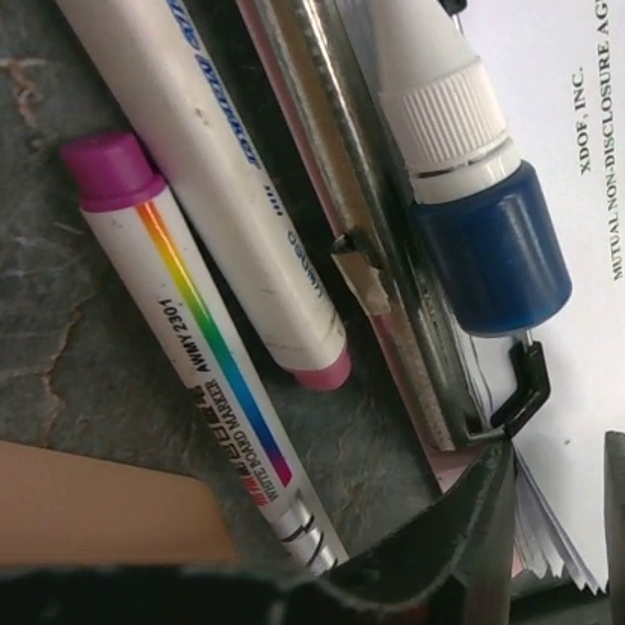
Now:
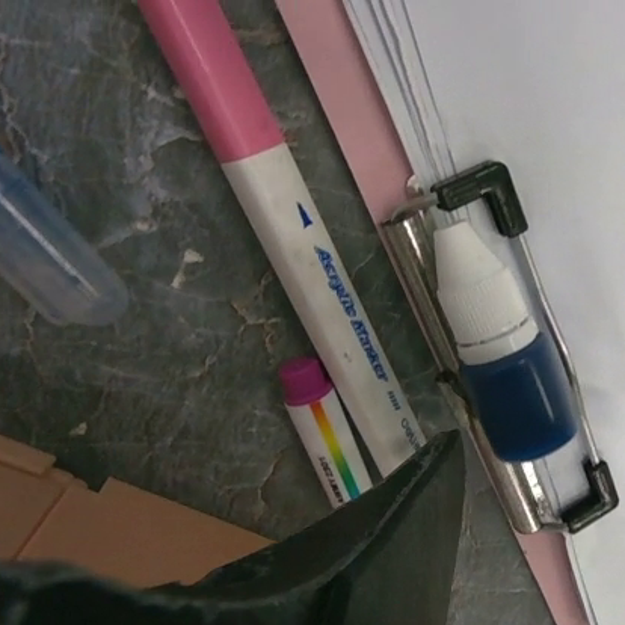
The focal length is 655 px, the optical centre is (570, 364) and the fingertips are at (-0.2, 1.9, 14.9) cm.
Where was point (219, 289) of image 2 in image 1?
out of view
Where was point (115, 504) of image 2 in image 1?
out of view
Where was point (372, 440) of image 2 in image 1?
[249, 265]
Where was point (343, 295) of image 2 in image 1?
[175, 6]
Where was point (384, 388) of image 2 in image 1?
[258, 179]
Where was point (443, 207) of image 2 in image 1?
out of view
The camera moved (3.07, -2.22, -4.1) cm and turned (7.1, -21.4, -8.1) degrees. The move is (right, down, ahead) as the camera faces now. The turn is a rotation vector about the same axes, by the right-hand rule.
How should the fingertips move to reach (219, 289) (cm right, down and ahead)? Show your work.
In image 1: out of view, so can't triangulate
Depth ≈ 13.7 cm
Right of the camera = (x − centre x) × depth ÷ focal length = (219 − 570) × 13.7 ÷ 655 = -7.3 cm
Down from the camera = (y − centre y) × depth ÷ focal length = (289 − 364) × 13.7 ÷ 655 = -1.6 cm
Offset = (right, down, depth) − fingertips = (-7.3, -1.6, 13.7) − (-0.2, 1.9, 14.9) = (-7.1, -3.5, -1.2) cm
Between the fingers? no
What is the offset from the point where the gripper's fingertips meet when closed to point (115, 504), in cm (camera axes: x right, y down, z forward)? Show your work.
In image 1: out of view, so can't triangulate
Depth ≈ 14.2 cm
Right of the camera ≈ -10.0 cm
Down from the camera ≈ 3.1 cm
Offset = (right, down, depth) − fingertips = (-10.0, 3.1, 14.2) − (-0.2, 1.9, 14.9) = (-9.8, 1.2, -0.7) cm
Between the fingers? no
